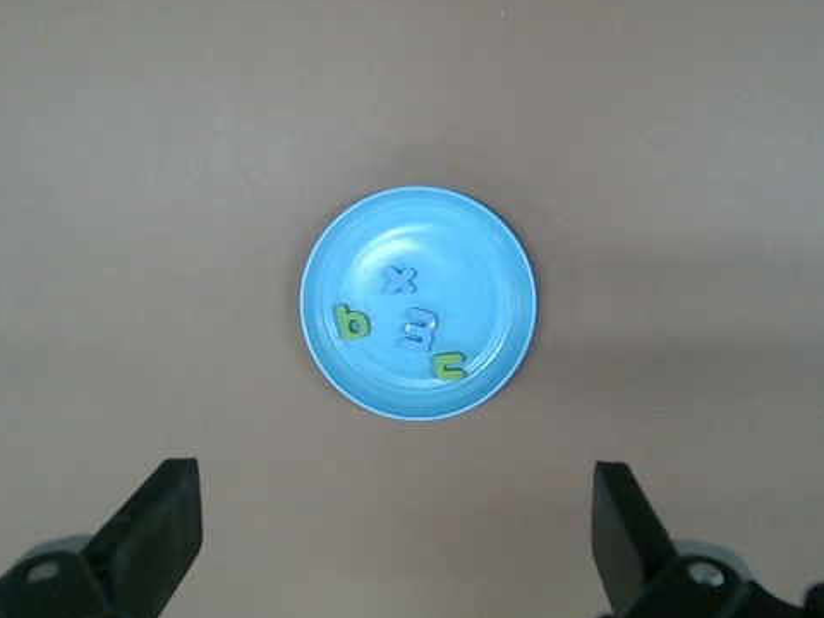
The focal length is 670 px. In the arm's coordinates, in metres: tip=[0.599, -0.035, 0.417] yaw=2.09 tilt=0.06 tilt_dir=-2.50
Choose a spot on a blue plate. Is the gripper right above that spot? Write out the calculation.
Blue plate: at (419, 284)
Going straight down, the gripper lands at: (431, 306)
Error right in the picture ≈ -0.010 m
Error up in the picture ≈ 0.019 m
Picture right, in the arm's axes = (cos(yaw), sin(yaw)) = (cos(2.09), sin(2.09)) = (-0.496, 0.868)
Picture up, in the arm's axes = (-sin(yaw), cos(yaw)) = (-0.868, -0.496)
Move = error right × picture right + error up × picture up = -0.010 × (-0.496, 0.868) + 0.019 × (-0.868, -0.496) = (-0.012, -0.018) m
New position = tip + move = (0.599, -0.035) + (-0.012, -0.018) = (0.587, -0.053) m
Length of the move = √((-0.012)² + (-0.018)²) = 0.022 m
Lined up (within 0.02 m)? 0.022 ≥ 0.02, so no
